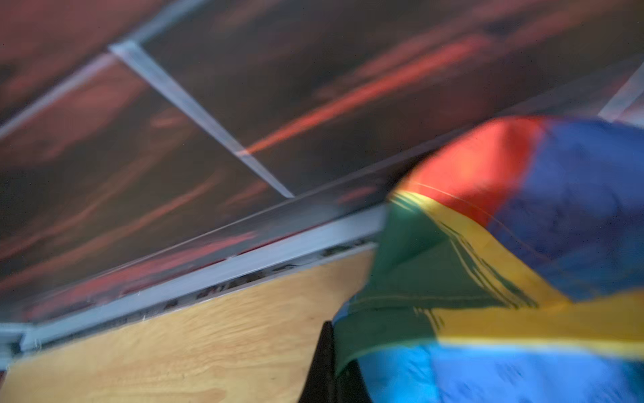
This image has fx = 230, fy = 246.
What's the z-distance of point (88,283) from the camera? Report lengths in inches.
8.3 in
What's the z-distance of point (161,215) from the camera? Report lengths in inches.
5.5 in
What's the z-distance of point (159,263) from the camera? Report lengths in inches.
8.0 in
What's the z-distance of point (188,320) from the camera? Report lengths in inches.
7.7 in
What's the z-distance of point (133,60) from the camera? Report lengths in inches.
2.8 in
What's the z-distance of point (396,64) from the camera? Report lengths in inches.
3.5 in
